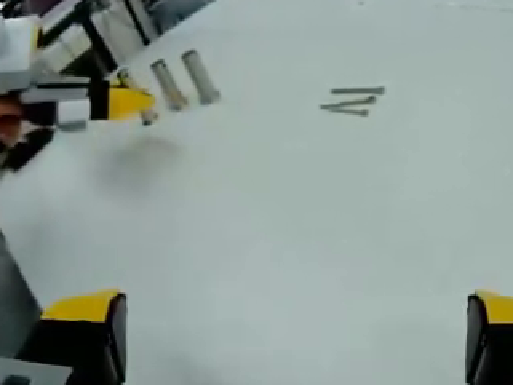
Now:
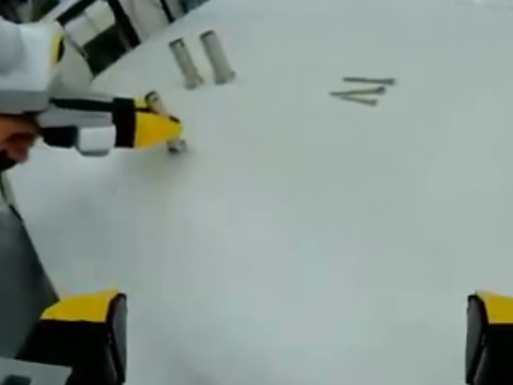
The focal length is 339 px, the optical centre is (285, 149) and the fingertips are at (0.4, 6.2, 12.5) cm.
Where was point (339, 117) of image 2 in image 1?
[329, 129]
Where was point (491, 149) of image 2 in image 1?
[485, 150]
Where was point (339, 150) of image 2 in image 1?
[334, 163]
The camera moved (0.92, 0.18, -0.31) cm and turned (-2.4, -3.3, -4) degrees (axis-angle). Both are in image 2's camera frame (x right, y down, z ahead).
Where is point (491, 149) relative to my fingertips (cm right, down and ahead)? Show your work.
Match in image 1: (485, 150)
Lens distortion: too large to triangulate
Depth by eye ≈ 21.3 cm
Right of the camera ≈ 14.8 cm
Down from the camera ≈ 0.0 cm
From the fingertips = (right, down, depth) - fingertips = (14.8, 0.0, 21.3) - (0.4, 6.2, 12.5) = (14.4, -6.2, 8.8) cm
Would closing now pinch that exact spot? no
